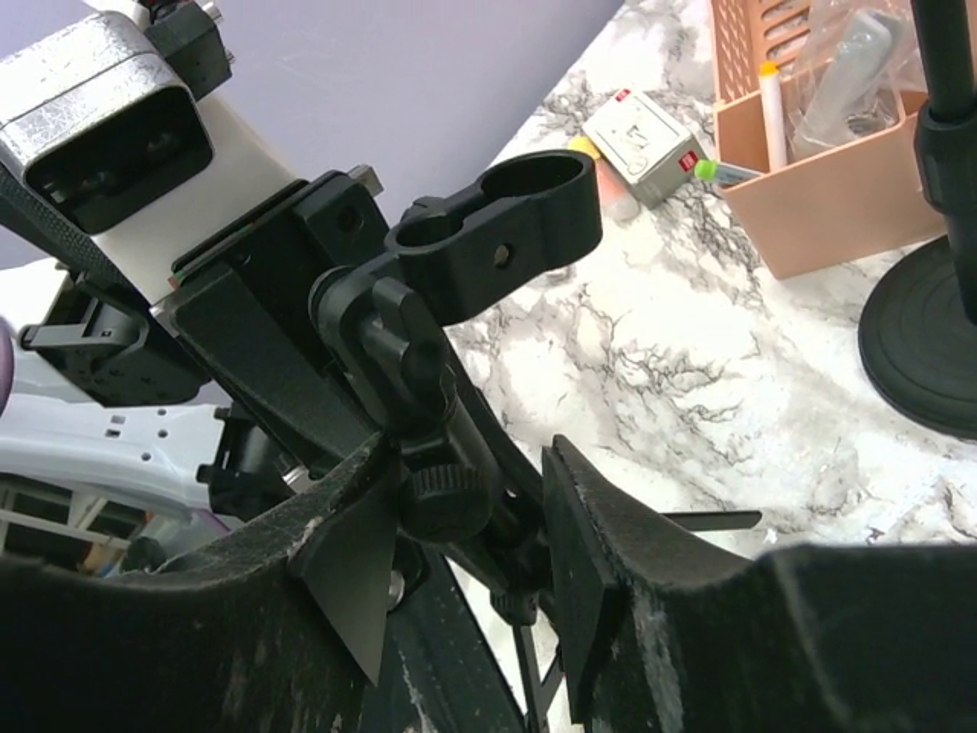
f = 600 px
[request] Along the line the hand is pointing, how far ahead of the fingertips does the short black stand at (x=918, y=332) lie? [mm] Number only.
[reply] 117
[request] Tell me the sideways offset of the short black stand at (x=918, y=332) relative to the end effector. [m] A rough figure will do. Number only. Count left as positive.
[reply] -0.21
